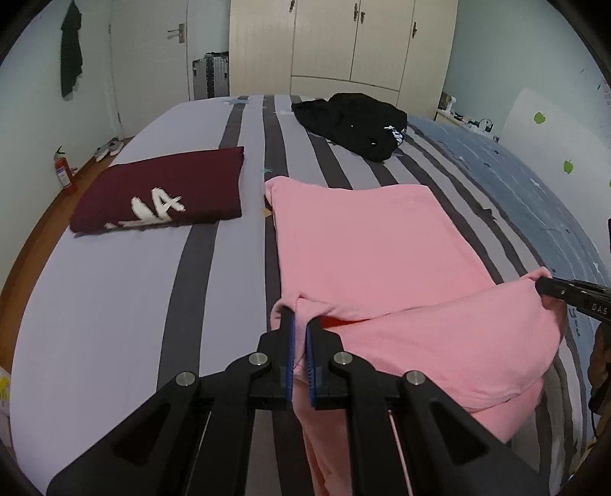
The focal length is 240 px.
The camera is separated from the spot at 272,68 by one hundred fourteen centimetres.
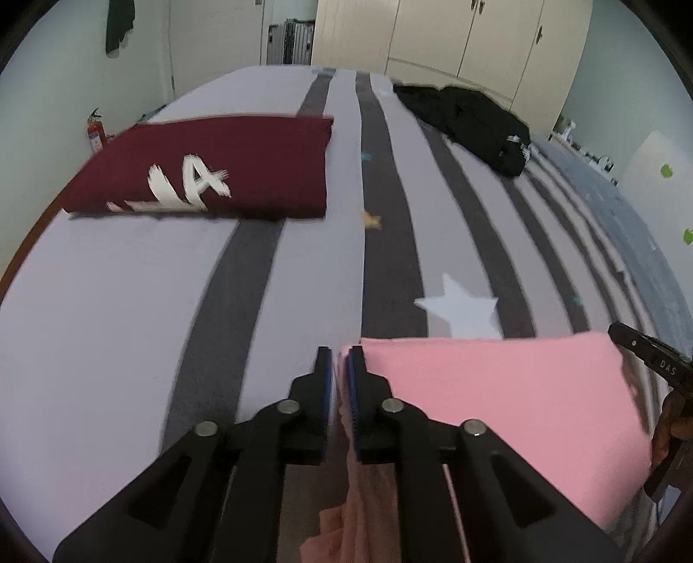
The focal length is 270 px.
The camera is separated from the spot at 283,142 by twenty-two centimetres.
